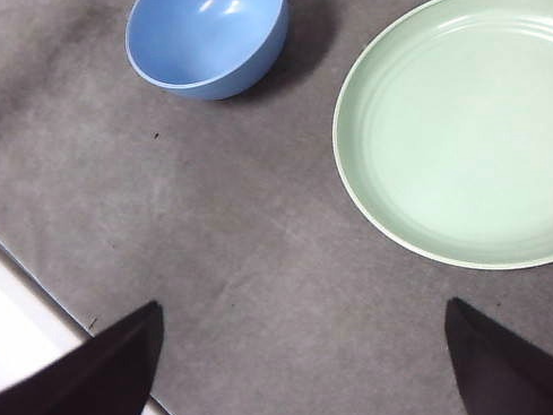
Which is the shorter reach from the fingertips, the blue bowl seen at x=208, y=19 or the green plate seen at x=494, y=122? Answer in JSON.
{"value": "green plate"}
